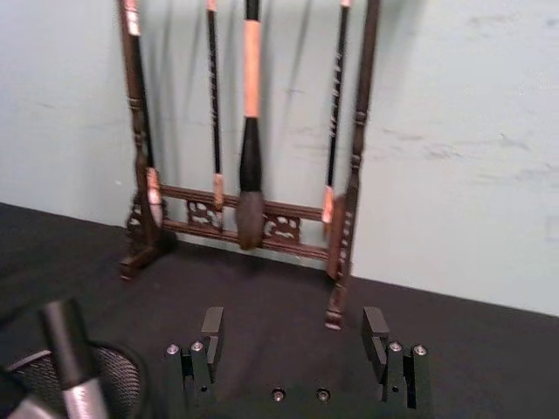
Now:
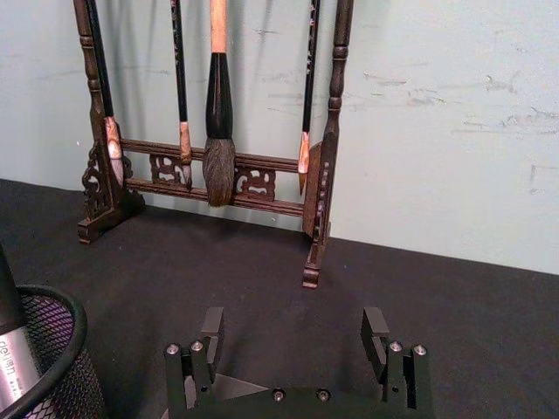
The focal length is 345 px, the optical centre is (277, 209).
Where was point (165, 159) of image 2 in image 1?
[200, 204]
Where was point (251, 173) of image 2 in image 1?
[279, 219]
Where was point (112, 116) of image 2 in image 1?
[153, 166]
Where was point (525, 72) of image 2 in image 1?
[536, 131]
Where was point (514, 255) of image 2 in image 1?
[534, 300]
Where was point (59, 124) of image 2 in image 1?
[103, 166]
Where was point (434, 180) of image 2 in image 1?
[452, 227]
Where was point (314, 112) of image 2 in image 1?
[337, 163]
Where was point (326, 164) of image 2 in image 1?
[348, 215]
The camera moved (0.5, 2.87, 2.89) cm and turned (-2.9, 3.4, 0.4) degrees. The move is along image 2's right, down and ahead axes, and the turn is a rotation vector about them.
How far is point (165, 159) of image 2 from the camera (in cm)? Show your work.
In image 1: (200, 204)
Lens distortion: small
With the camera's turn undone = (200, 204) rotated by (2.9, -3.4, -0.4) degrees = (178, 187)
Disparity in y = 187 - 159 = 28 px
Pixels from centre = 187 - 209 = -22 px
Depth = (focal length · move down - pixels from centre · move ahead) / disparity = (345 · 2.87 - (-22) · 2.89) / 28 = (990.15 - (-63.58)) / 28 = 1053.73 / 28 = 37.6 cm
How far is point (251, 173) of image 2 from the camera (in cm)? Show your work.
In image 1: (279, 219)
Lens distortion: small
With the camera's turn undone = (279, 219) rotated by (2.9, -3.4, -0.4) degrees = (259, 202)
Disparity in y = 202 - 173 = 29 px
Pixels from centre = 202 - 209 = -7 px
Depth = (focal length · move down - pixels from centre · move ahead) / disparity = (345 · 2.87 - (-7) · 2.89) / 29 = (990.15 - (-20.23)) / 29 = 1010.38 / 29 = 34.8 cm
